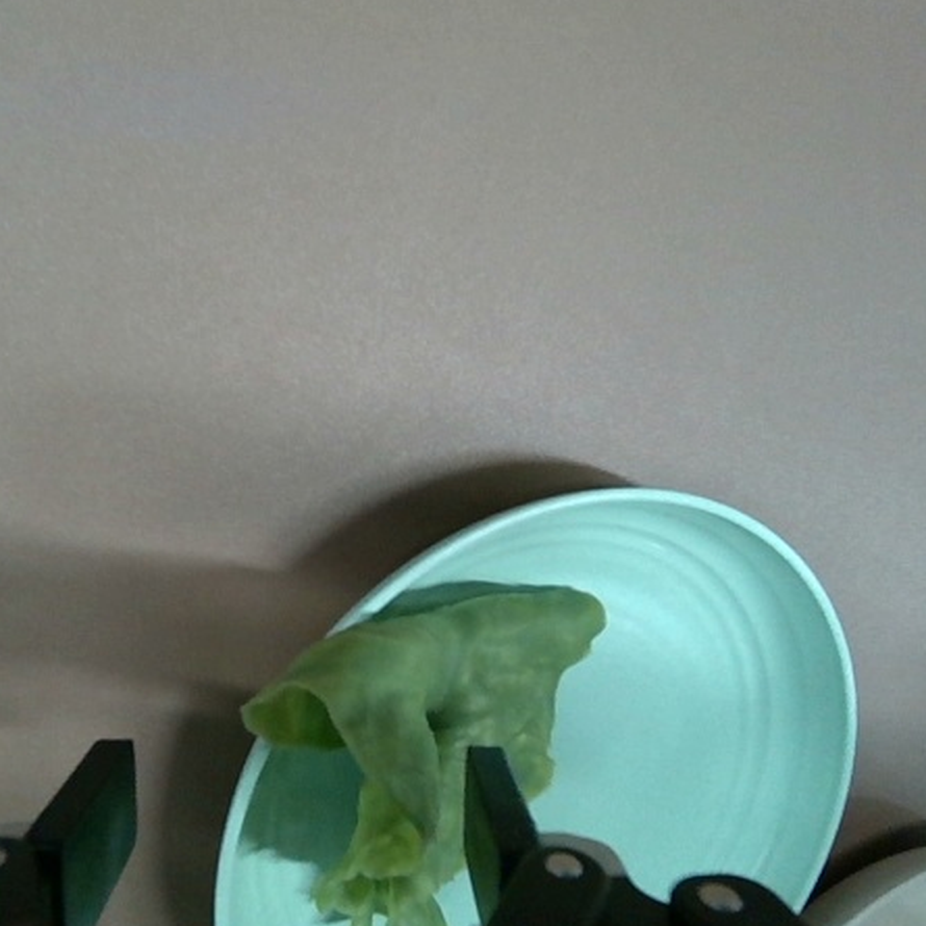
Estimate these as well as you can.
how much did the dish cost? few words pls Can't tell from a photo.
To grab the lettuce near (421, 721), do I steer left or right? right
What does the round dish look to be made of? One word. Plastic
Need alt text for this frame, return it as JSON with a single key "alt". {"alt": "A green lettuce leaf on a mint green plate, with black gripper fingers at the bottom of the view"}
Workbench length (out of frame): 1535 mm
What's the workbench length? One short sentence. The workbench is 1535 mm long.
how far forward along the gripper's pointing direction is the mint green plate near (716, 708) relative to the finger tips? about 8.2cm
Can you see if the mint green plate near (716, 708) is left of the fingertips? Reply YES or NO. NO
